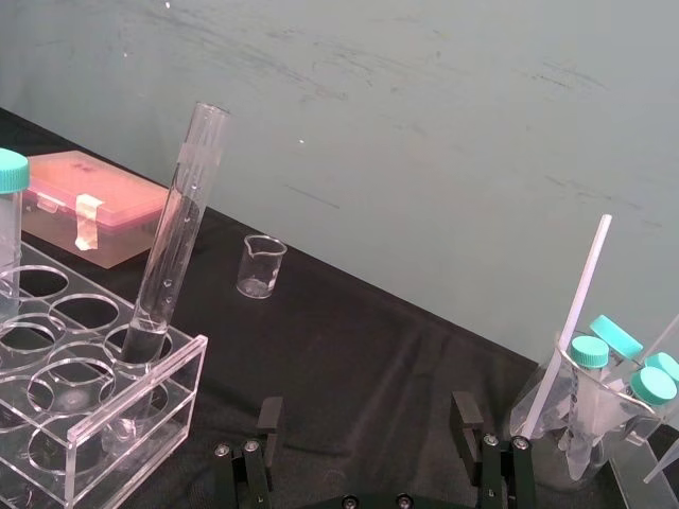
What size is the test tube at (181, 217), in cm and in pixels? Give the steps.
True span: about 12.8 cm
Opposite edges: (138, 362), (215, 106)
Apparent span = sqrt((215 - 138)^2 + (362 - 106)^2) = 267 px
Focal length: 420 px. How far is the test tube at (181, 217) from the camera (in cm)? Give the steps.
Distance = focal length * true span / apparent span = 420 * 12.8 / 267 = 20.1 cm
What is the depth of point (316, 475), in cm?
25.4
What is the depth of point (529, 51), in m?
0.600
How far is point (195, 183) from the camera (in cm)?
19.2
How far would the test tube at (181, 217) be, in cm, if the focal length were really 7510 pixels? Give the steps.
Distance = focal length * true span / apparent span = 7510 * 12.8 / 267 = 360.0 cm
